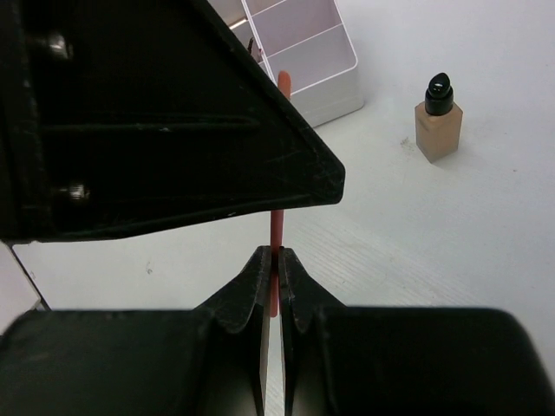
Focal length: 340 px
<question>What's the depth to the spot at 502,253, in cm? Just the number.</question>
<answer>31</answer>
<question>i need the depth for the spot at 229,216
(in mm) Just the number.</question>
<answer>98</answer>
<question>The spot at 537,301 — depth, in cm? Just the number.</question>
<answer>28</answer>
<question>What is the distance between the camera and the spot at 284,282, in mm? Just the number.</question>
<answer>99</answer>
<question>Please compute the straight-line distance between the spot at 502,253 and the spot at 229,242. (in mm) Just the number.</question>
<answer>285</answer>
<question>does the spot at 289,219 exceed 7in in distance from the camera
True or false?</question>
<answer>True</answer>
